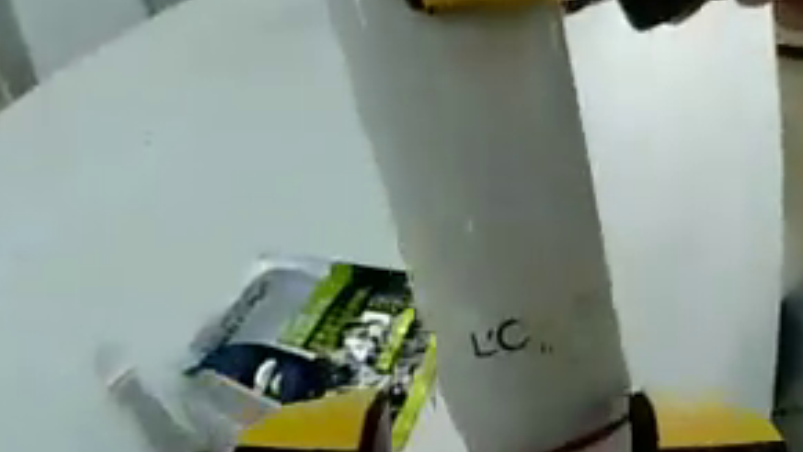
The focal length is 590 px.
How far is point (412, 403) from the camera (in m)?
0.273
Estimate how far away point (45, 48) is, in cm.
202.3
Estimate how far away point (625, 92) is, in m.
0.523
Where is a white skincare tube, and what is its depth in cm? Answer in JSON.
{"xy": [464, 92], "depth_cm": 11.6}
